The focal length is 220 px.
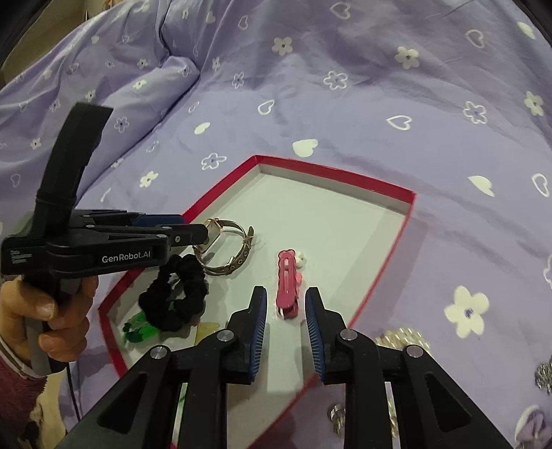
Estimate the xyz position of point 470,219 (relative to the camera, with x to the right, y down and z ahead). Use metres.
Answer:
(0.189, -0.008, 0.156)

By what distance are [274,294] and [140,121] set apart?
603 millimetres

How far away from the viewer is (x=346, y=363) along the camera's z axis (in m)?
0.065

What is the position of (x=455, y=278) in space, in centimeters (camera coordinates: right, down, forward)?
(14.8, 4.2, 13.6)

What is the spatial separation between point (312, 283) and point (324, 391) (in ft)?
0.282

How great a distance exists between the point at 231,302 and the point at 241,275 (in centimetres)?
2.7

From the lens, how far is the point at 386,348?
69 millimetres

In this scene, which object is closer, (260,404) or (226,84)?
(260,404)

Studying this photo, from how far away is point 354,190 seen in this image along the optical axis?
0.221 m

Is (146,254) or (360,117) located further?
(360,117)

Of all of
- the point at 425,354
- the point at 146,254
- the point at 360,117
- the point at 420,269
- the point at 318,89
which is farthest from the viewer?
the point at 318,89

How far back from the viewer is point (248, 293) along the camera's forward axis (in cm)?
18.3

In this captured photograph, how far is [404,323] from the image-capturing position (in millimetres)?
131

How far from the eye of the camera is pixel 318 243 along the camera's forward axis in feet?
0.652

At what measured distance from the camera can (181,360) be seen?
0.215 feet

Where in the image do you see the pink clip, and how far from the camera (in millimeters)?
[287, 280], 169 millimeters

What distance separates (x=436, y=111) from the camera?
0.240m

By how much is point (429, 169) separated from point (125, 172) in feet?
1.869
